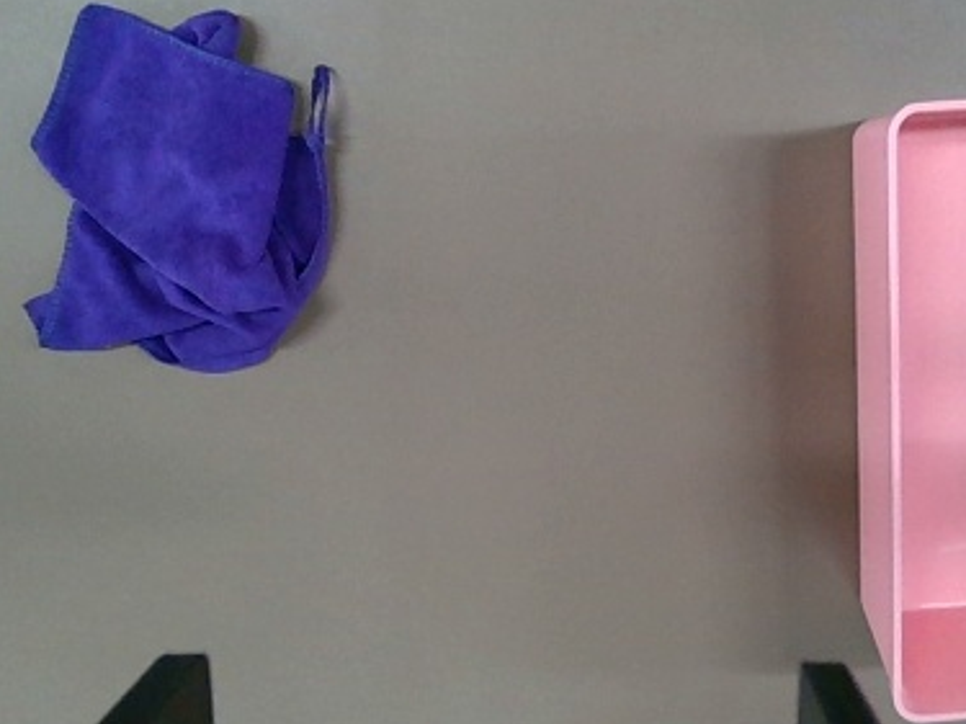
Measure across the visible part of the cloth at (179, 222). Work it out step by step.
Real size ≈ 19.6 cm
Edge pixels: (173, 365), (189, 18)
Size in pixels = √((189 − 173)² + (365 − 18)²) = 347 px
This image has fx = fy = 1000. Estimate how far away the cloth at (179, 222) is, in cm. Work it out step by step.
Distance = focal length × real size / size in pixels = 1000 × 19.6 / 347 = 56.5 cm
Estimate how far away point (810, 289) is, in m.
0.58
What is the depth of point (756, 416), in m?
0.59
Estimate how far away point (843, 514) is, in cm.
60.7
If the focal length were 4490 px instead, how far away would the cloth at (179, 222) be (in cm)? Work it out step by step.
Distance = focal length × real size / size in pixels = 4490 × 19.6 / 347 = 253.6 cm
